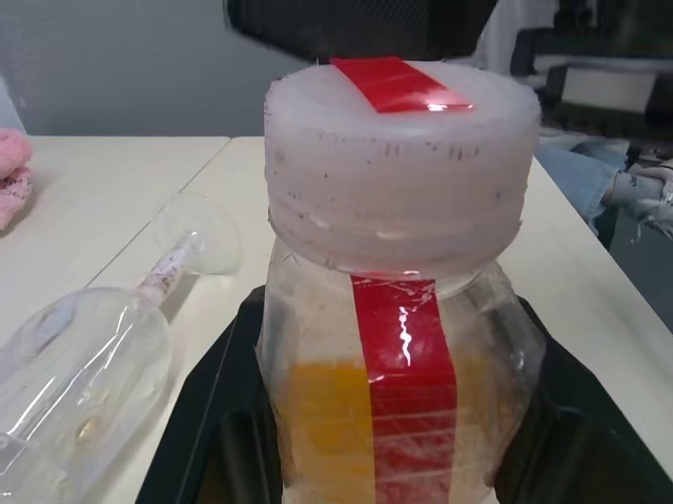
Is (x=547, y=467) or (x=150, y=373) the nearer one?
(x=547, y=467)

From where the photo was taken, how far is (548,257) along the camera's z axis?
1.114ft

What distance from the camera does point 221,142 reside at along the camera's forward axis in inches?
23.58

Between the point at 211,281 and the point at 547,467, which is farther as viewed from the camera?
the point at 211,281

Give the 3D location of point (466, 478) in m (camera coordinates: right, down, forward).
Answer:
(0.020, 0.035, 0.064)

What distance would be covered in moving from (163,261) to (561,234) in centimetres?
33.3

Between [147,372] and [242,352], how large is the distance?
189mm

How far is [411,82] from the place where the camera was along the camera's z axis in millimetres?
62

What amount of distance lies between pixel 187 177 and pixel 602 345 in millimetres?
446

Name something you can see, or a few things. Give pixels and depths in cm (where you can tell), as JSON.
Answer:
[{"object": "bottle", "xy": [394, 348]}, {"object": "drink", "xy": [325, 421], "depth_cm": 6.0}, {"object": "clear stemmed wine glass", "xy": [89, 348]}]

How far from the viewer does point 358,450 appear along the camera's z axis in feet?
0.201

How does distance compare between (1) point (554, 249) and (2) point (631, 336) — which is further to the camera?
(1) point (554, 249)

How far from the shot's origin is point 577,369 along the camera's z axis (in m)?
0.066

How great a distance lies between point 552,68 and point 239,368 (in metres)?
0.093

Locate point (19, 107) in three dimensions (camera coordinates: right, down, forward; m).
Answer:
(-0.552, -0.254, 0.708)

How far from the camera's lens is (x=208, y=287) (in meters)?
0.318

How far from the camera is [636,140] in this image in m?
0.086

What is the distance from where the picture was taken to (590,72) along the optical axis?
90 millimetres
